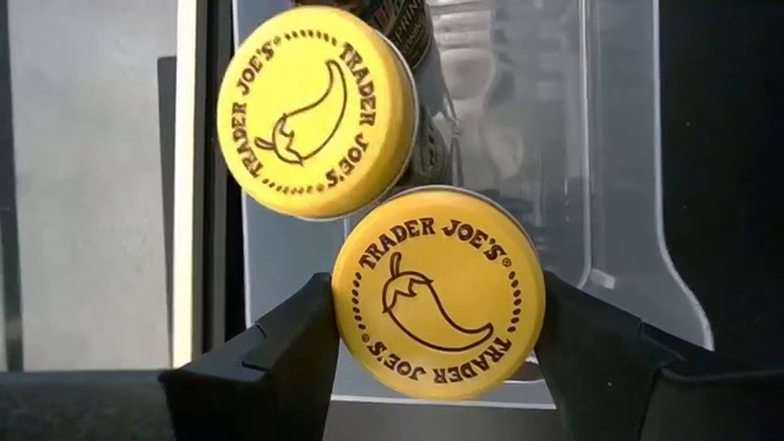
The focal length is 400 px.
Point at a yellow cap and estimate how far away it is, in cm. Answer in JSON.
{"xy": [439, 281], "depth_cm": 8.2}
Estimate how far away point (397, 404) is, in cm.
20.4
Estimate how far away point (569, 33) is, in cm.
18.2
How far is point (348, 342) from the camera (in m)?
0.087
